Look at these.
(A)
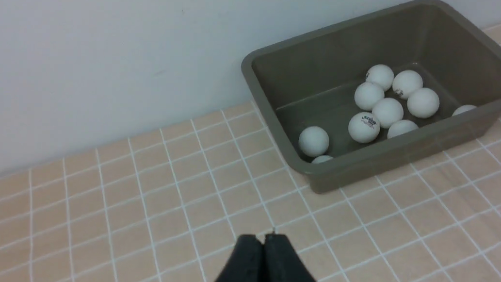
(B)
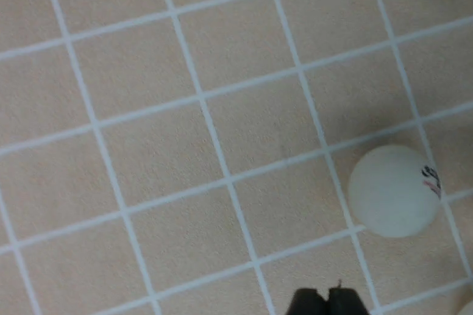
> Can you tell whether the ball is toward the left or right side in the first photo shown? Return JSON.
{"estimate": "right"}
